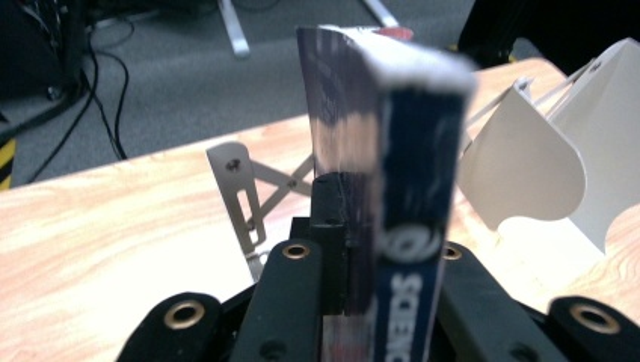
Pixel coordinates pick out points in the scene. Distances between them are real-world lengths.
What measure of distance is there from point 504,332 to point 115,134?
1387 millimetres

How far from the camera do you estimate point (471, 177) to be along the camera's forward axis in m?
0.333

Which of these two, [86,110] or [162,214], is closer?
[162,214]

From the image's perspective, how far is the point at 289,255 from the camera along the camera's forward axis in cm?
7.4

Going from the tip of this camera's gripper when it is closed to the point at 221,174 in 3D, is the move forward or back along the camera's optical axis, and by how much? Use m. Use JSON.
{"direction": "forward", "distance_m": 0.088}

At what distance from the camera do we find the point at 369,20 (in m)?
1.668

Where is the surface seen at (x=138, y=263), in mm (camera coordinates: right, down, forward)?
(-176, 79, 314)

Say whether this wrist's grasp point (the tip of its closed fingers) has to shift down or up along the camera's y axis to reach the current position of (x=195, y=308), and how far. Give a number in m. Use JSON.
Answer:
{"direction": "down", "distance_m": 0.017}

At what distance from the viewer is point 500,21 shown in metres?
1.206

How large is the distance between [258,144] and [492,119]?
0.252m

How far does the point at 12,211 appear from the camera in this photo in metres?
0.335

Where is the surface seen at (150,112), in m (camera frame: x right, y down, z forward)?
(-0.653, -0.266, 1.252)

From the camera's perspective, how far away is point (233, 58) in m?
1.442

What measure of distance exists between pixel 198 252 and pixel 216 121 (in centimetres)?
100.8

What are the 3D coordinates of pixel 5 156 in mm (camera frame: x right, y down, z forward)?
(-1072, -87, 1108)

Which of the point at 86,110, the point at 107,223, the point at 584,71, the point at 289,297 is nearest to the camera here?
the point at 289,297

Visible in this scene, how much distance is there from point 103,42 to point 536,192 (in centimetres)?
176.2

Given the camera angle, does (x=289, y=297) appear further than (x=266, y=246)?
No

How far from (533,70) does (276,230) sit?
0.464 metres

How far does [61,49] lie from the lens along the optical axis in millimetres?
1230

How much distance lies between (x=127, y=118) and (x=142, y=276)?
44.45 inches

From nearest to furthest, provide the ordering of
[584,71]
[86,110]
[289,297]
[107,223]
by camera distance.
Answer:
1. [289,297]
2. [584,71]
3. [107,223]
4. [86,110]

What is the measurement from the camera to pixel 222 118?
1.256 m

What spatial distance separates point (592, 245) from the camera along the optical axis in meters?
0.351

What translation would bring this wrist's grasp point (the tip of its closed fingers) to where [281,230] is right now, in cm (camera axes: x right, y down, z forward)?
(-5.0, 4.3, 22.7)

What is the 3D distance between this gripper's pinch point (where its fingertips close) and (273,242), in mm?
233
